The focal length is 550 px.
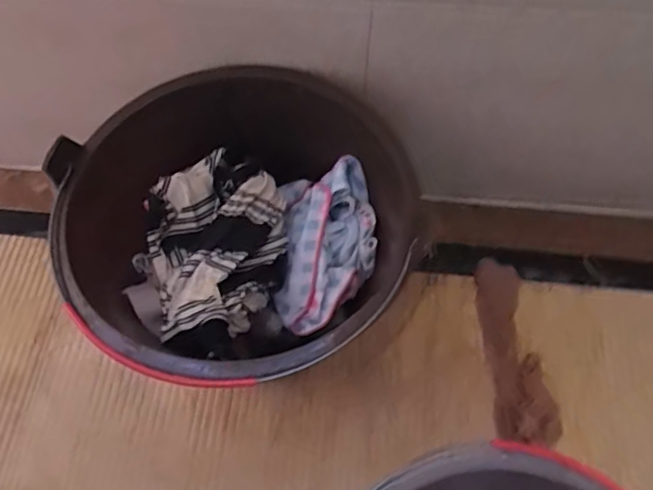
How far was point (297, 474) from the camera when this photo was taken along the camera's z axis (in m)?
0.49

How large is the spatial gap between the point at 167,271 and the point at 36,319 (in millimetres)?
192

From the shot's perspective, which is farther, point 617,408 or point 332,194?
point 617,408

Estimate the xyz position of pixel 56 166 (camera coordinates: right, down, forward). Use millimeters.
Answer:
(-202, -58, 410)

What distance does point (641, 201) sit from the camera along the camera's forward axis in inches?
23.01

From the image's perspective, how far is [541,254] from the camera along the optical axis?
0.59 m

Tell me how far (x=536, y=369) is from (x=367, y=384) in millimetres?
159

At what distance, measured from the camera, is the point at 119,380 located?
51.8cm

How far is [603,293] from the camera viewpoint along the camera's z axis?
0.55 meters

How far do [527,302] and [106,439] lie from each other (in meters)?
0.42

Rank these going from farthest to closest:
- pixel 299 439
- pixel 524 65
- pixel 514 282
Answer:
pixel 514 282 > pixel 299 439 > pixel 524 65

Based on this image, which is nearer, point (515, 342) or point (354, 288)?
point (354, 288)

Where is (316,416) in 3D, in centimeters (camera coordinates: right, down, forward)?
(-0.9, 15.8, 50.8)

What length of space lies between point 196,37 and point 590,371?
0.46m

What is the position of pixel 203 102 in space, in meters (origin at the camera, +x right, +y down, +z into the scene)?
(-0.103, -0.120, 0.461)

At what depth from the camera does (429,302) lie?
21.66 inches

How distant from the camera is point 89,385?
522mm

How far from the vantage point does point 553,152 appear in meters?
0.54

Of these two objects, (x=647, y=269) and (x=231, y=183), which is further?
(x=647, y=269)

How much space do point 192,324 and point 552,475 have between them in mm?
256

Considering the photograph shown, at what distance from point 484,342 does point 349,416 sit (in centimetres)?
14.7

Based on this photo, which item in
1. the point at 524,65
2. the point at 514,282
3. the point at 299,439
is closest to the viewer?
the point at 524,65

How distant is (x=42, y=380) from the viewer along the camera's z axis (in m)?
0.52
